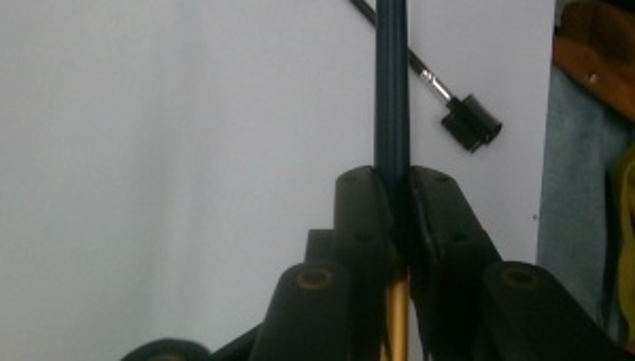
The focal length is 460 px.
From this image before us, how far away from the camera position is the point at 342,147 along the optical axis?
22.6 centimetres

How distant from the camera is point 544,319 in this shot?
5.6 cm

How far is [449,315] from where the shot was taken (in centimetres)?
7.3

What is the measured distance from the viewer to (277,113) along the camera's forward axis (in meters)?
0.227

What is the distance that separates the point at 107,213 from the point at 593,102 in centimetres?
30.8

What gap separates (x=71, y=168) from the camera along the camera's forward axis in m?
0.216

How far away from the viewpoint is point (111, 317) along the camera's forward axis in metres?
0.203

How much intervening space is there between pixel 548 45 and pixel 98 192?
24.1 cm

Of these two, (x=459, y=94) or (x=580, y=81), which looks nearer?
(x=459, y=94)

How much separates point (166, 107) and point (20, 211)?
77 mm

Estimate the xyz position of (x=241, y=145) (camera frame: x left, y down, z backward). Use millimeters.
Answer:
(36, -17, -223)

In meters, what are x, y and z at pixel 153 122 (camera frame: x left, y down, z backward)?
(0.077, -0.028, -0.222)

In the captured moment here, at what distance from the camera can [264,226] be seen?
0.707ft

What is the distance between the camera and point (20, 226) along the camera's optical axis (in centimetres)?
20.9

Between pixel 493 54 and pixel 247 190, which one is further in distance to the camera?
pixel 493 54

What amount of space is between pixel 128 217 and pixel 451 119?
0.160 m

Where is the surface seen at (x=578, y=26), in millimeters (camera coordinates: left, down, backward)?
(-223, -132, -375)

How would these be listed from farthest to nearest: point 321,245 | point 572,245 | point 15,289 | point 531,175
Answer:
point 572,245, point 531,175, point 15,289, point 321,245

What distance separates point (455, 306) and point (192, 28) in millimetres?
206

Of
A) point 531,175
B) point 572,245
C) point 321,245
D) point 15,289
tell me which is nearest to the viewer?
point 321,245

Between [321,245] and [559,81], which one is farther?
[559,81]

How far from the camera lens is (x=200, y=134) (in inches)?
8.76

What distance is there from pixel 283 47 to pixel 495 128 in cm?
11.5
